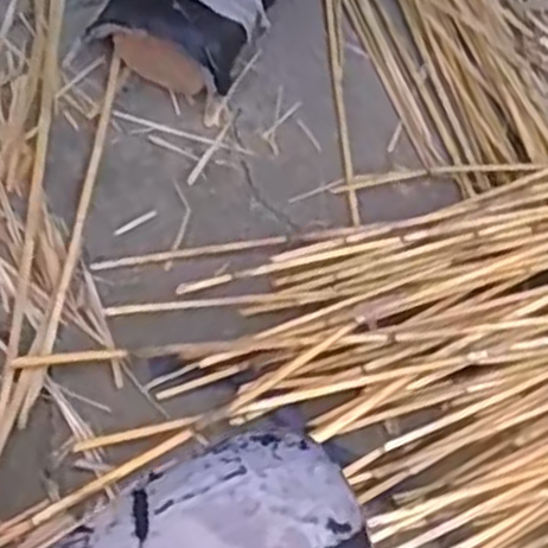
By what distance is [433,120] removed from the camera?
1128mm

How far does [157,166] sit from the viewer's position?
1.011 meters

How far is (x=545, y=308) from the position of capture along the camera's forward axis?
0.927 metres

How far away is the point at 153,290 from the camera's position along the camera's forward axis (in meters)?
0.904

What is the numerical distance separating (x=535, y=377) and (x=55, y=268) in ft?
1.617

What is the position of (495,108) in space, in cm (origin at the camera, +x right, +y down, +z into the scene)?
(27.4, -20.5, 114.4)

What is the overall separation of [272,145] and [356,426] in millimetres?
363

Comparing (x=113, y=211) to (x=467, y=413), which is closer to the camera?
(x=467, y=413)

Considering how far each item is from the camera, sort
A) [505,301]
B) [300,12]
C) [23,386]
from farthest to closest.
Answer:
[300,12] → [505,301] → [23,386]

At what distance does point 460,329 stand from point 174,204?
0.334 meters

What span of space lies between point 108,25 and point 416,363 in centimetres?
52.0

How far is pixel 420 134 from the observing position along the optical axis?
111.6cm

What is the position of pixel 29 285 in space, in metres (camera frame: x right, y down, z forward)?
(-0.246, 0.011, 0.891)

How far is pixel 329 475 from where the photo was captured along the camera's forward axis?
0.391 meters

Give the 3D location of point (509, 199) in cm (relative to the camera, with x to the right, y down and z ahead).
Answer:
(25.7, -8.0, 100.4)

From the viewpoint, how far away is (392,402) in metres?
0.874

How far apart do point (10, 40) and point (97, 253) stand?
31.4cm

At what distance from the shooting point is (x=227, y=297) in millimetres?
901

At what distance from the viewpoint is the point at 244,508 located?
0.366 m

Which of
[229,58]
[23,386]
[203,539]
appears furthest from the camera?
[229,58]

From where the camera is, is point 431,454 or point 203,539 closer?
point 203,539

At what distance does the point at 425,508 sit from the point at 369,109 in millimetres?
515

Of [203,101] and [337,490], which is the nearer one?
[337,490]
